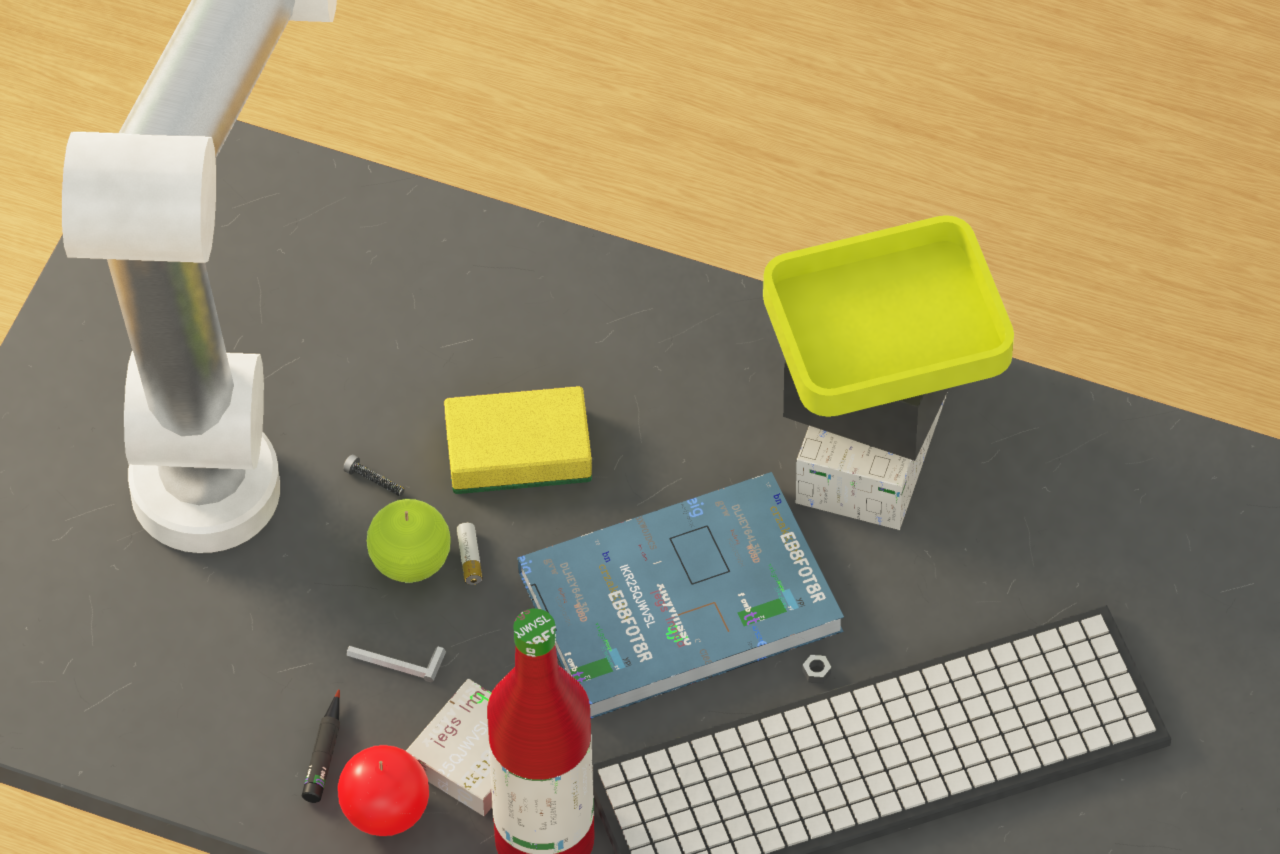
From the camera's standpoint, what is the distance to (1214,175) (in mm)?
5378

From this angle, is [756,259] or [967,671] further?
[756,259]

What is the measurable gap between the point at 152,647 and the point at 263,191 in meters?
0.451

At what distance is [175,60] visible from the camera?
3853mm

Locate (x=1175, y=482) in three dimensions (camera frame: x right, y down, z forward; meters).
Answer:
(0.426, 0.044, 4.263)

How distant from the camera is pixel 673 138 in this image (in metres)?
5.411

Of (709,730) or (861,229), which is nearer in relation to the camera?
(709,730)

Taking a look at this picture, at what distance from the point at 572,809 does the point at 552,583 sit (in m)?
0.257

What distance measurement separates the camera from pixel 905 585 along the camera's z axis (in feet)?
13.814

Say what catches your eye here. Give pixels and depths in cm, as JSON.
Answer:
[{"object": "nut", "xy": [814, 675], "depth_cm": 415.2}, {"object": "tray", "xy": [887, 315], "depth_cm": 418.5}]

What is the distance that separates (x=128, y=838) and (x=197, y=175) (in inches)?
52.39

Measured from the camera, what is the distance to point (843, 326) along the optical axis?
4179 mm

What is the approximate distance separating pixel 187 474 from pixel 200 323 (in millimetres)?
255

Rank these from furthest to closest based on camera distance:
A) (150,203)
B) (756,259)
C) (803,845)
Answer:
1. (756,259)
2. (803,845)
3. (150,203)

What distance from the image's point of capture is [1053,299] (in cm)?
529.3

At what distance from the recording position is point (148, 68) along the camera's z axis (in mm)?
5469

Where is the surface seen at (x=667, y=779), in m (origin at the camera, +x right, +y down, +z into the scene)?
(0.021, 0.269, 4.092)

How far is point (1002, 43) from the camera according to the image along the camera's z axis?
5.477m
